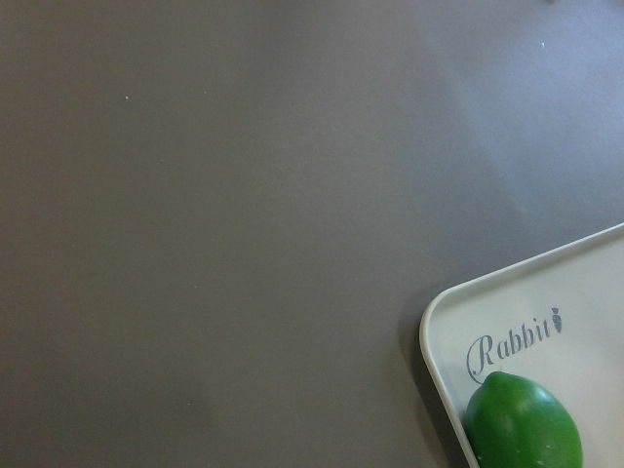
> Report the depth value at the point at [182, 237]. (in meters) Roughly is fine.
0.27 m
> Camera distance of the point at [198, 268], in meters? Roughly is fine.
0.26 m
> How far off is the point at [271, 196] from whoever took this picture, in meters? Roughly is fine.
0.29 m
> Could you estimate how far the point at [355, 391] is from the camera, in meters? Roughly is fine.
0.26 m
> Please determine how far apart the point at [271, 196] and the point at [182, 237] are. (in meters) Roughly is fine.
0.06 m
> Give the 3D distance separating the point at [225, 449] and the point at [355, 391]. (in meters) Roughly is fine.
0.08 m
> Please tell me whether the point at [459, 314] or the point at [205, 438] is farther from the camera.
The point at [459, 314]
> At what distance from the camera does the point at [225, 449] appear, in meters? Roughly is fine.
0.23 m
